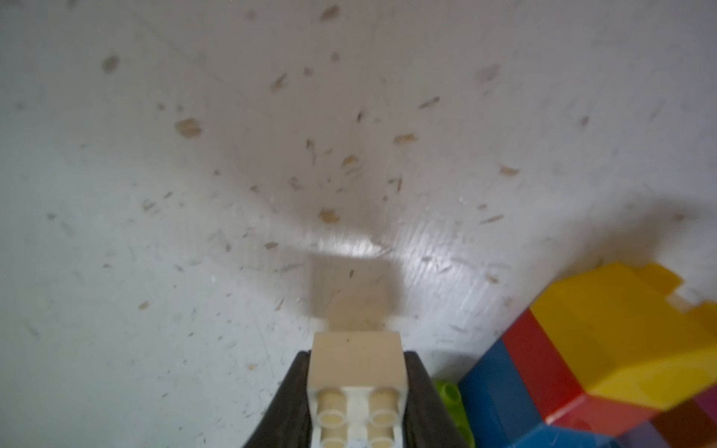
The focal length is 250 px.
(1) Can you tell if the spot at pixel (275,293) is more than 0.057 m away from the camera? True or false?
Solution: True.
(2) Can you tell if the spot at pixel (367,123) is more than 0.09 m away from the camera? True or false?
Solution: False.
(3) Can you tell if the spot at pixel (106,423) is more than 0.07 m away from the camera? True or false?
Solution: True.
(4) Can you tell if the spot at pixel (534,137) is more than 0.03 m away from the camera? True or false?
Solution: True.
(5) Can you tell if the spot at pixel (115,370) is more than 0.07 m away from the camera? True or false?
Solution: True.
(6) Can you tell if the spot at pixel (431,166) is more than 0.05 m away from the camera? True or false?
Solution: True.
